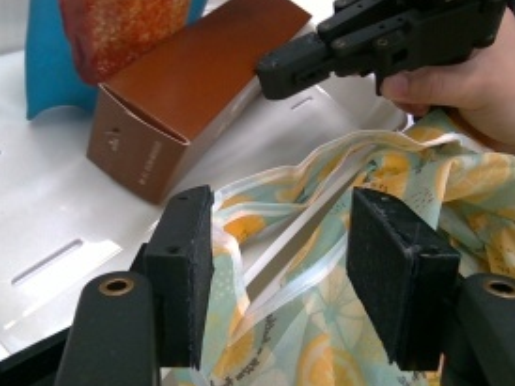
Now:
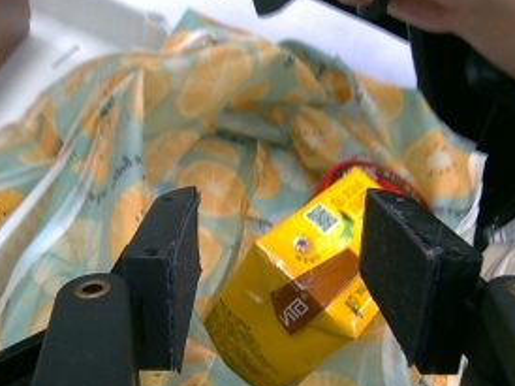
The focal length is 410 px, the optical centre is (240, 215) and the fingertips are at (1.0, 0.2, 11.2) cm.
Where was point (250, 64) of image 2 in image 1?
[507, 176]
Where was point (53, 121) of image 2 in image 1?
[314, 171]
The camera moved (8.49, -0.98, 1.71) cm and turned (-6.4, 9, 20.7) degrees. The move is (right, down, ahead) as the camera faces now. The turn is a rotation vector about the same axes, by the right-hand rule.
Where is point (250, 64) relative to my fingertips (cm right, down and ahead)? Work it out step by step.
In image 1: (507, 176)
Lens distortion: small
With the camera's turn undone = (507, 176) rotated by (6.4, -9, -20.7) degrees = (394, 58)
Disparity in x = 394 - 250 = 144 px
Pixels from centre = 394 - 240 = 154 px
Depth = (focal length × move right - pixels from centre × move ahead) / disparity = (410 × 8.49 - 154 × 1.71) / 144 = (3480.9 - 263.34) / 144 = 3217.56 / 144 = 22.3 cm
Right of the camera = (x - centre x) × depth / focal length = (250 - 240) × 22.3 / 410 = 0.5 cm
Down from the camera = (y - centre y) × depth / focal length = (64 - 215) × 22.3 / 410 = -8.2 cm
Offset = (right, down, depth) - fingertips = (0.5, -8.2, 22.3) - (1.0, 0.2, 11.2) = (-0.5, -8.4, 11.1) cm
Would the fingertips close on that exact spot? no
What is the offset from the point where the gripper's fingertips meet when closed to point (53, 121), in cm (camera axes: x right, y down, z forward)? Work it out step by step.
In image 1: (314, 171)
Lens distortion: small
With the camera's turn undone = (314, 171) rotated by (6.4, -9, -20.7) degrees = (222, 113)
Disparity in x = 222 - 53 = 169 px
Pixels from centre = 222 - 240 = -18 px
Depth = (focal length × move right - pixels from centre × move ahead) / disparity = (410 × 8.49 - (-18) × 1.71) / 169 = (3480.9 - (-30.78)) / 169 = 3511.68 / 169 = 20.8 cm
Right of the camera = (x - centre x) × depth / focal length = (53 - 240) × 20.8 / 410 = -9.5 cm
Down from the camera = (y - centre y) × depth / focal length = (121 - 215) × 20.8 / 410 = -4.8 cm
Offset = (right, down, depth) - fingertips = (-9.5, -4.8, 20.8) - (1.0, 0.2, 11.2) = (-10.5, -5.0, 9.6) cm
Would the fingertips close on that exact spot? no
